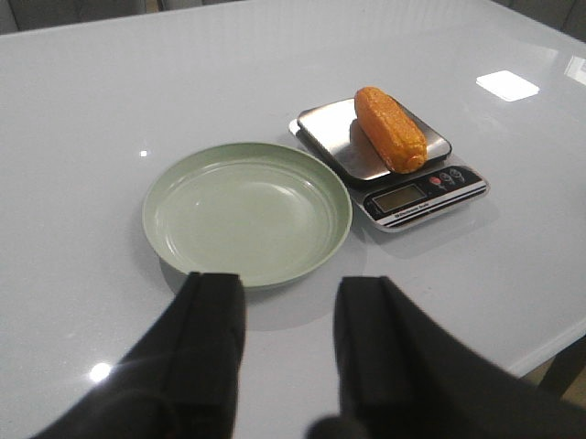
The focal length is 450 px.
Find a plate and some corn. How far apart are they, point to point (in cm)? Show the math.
Plate: at (259, 212), depth ≈ 45.5 cm
Corn: at (397, 139), depth ≈ 44.3 cm
Difference in the image plane ≈ 15.5 cm
Depth difference = 45.5 - 44.3 = 1.2 cm
Total distance = √(difference in the image plane² + depth difference²) = √(15.5² + 1.2²) = 15.5 cm
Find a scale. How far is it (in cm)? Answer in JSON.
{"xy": [396, 200], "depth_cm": 45.3}
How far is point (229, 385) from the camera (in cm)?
7.7
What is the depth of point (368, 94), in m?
0.505
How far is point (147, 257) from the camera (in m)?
0.415
